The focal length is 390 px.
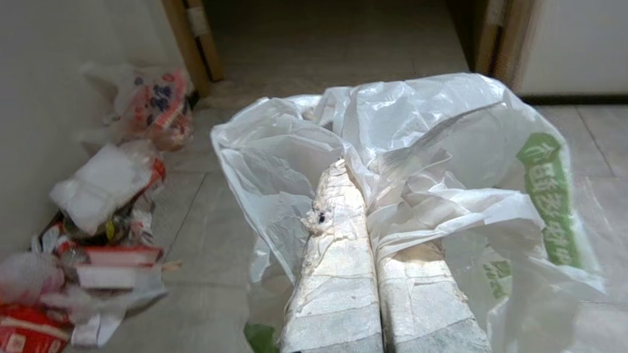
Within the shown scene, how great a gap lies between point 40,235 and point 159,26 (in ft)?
2.515

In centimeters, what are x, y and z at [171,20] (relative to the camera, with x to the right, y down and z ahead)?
(-50.2, -54.9, 141.6)

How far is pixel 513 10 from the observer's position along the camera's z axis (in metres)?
1.237

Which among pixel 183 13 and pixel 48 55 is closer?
pixel 48 55

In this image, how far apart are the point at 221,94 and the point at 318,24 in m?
0.761

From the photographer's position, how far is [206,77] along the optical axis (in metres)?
1.641

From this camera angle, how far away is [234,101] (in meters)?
1.574

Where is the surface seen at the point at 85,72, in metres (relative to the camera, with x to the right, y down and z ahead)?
(-0.707, -0.321, 1.251)

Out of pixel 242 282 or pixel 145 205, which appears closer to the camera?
pixel 242 282

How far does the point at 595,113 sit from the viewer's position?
50.06 inches

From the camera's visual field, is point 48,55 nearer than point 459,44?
Yes

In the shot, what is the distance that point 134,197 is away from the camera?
112.0cm

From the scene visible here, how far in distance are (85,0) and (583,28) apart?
5.005 feet

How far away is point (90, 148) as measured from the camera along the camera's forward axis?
1256 millimetres

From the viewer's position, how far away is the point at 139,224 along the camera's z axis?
1.081 meters

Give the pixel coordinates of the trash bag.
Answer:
(425,156)

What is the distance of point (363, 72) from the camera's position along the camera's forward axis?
5.394ft

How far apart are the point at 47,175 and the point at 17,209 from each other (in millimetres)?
129
